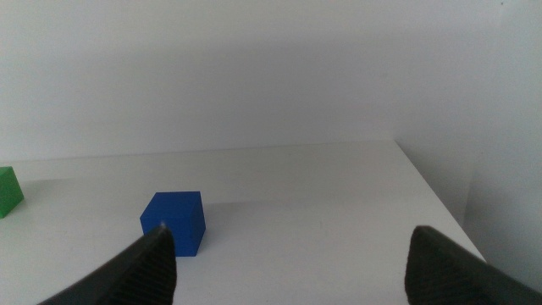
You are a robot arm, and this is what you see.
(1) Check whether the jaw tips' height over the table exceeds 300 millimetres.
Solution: no
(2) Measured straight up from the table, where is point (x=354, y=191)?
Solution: 0 millimetres
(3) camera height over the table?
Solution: 268 millimetres
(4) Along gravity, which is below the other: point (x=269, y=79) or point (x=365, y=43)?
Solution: point (x=269, y=79)
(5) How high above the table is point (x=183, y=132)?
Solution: 30 millimetres
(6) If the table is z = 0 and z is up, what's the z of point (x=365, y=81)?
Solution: 107 millimetres
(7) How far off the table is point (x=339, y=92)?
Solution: 91 millimetres
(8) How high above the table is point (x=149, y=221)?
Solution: 44 millimetres
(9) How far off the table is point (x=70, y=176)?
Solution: 0 millimetres
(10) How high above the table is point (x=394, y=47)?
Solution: 159 millimetres
